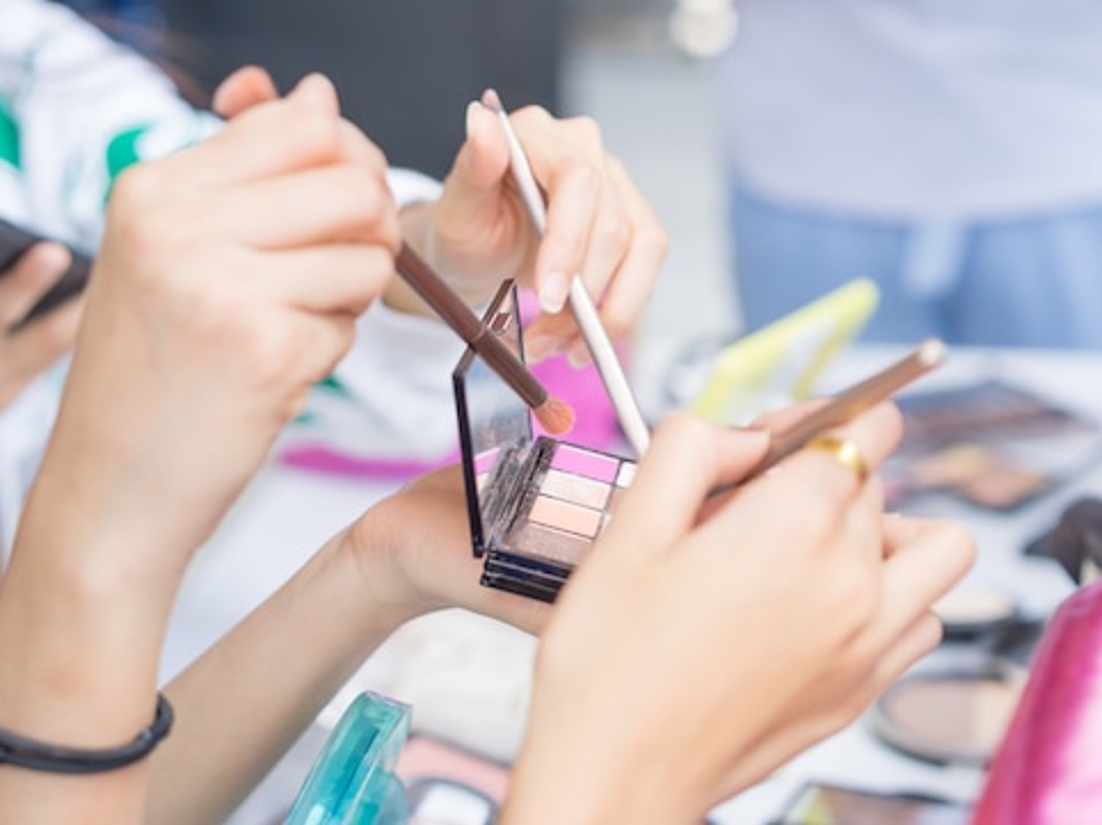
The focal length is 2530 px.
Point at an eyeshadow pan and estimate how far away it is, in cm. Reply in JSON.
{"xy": [547, 545], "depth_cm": 84.3}
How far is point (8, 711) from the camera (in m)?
0.809
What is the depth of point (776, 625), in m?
0.729
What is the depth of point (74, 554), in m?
0.787
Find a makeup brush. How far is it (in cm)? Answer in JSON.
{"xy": [577, 291], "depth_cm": 86.0}
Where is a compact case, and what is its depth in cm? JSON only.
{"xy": [526, 476], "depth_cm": 86.8}
